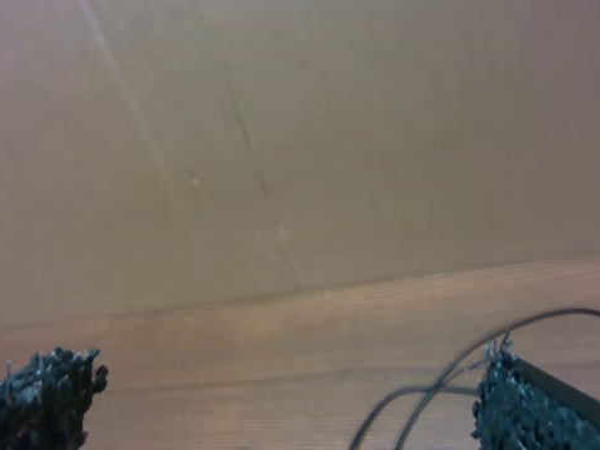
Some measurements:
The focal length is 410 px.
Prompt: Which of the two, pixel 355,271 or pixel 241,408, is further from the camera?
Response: Pixel 355,271, I'd say.

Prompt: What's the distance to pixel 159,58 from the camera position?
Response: Somewhere near 19.6 in.

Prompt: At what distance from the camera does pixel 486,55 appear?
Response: About 17.1 in.

